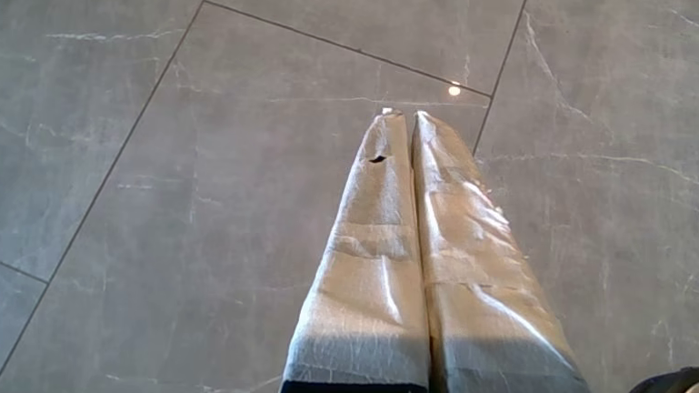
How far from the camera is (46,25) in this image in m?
0.797

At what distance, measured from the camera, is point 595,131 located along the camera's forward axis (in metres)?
0.737

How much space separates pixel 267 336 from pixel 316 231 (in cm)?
13.1

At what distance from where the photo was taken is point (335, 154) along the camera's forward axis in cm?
73.4

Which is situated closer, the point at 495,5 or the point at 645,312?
the point at 645,312

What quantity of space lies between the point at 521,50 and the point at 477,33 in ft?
0.204

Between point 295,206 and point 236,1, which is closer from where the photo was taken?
point 295,206

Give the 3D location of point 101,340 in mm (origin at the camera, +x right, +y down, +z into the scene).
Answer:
(-281, 162, 676)

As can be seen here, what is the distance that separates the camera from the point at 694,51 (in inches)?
30.25

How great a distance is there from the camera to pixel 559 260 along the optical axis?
69.2 cm

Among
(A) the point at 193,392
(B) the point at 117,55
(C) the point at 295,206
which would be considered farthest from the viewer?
(B) the point at 117,55

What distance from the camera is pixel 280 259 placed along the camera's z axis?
0.698 metres

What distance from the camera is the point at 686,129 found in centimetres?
73.6

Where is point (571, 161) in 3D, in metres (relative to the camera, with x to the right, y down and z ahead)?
(0.273, -0.044, 0.727)

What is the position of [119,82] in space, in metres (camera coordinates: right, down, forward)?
(-0.304, -0.151, 0.769)

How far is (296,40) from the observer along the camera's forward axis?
784mm

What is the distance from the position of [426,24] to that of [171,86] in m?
0.350

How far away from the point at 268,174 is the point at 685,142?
0.522 metres

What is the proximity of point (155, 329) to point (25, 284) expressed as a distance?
0.167 m

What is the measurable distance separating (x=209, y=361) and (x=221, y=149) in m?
0.253

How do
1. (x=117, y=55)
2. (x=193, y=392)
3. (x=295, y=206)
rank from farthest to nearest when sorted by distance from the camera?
1. (x=117, y=55)
2. (x=295, y=206)
3. (x=193, y=392)

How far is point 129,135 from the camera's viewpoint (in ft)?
2.453

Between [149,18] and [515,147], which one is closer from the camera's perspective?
[515,147]
